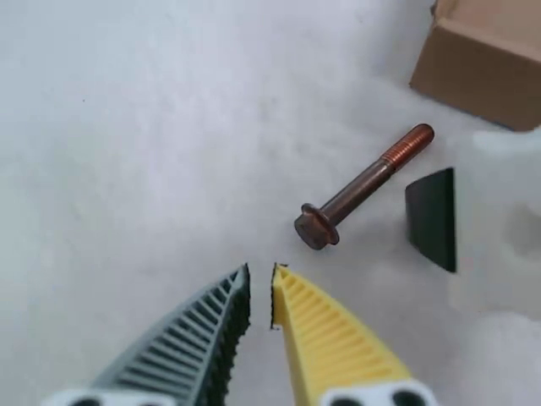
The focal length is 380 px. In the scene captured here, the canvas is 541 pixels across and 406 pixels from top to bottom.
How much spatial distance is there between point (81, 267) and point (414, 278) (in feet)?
0.447

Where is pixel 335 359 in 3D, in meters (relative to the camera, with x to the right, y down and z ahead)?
(0.014, 0.034, 0.084)

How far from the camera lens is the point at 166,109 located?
180 millimetres

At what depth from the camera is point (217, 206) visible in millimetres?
165

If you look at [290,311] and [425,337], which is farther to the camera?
[425,337]

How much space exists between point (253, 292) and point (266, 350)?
0.074 feet

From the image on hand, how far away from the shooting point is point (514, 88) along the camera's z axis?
0.144 metres

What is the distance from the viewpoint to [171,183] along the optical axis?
0.169 metres

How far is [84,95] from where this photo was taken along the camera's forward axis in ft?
0.608

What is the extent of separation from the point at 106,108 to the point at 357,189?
4.87 inches

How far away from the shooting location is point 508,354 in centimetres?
14.1

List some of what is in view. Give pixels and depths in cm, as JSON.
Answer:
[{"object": "cardboard box", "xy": [481, 68], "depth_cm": 14.3}, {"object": "copper-coloured bolt", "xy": [363, 186], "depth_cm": 15.5}]

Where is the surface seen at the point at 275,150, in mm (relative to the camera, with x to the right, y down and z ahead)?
(2, -24, 171)

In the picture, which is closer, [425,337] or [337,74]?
[425,337]

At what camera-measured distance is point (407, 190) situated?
146 mm

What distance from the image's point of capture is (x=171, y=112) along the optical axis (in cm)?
18.0

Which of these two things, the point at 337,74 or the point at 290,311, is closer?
the point at 290,311

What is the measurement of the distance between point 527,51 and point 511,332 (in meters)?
0.101
